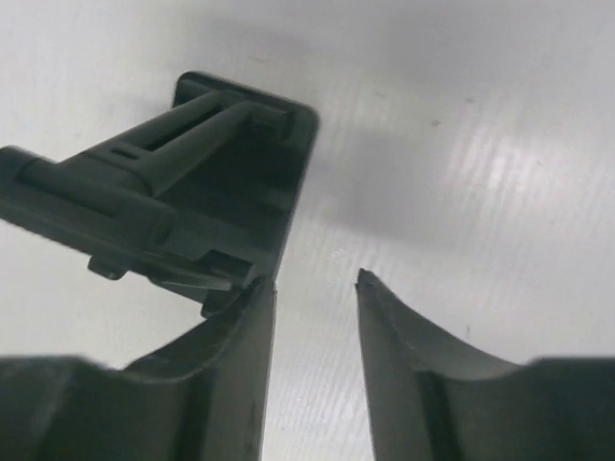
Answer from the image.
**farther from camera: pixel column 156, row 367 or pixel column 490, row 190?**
pixel column 490, row 190

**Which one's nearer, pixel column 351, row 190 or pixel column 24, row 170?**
pixel column 24, row 170

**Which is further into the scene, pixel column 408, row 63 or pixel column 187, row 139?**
pixel column 408, row 63

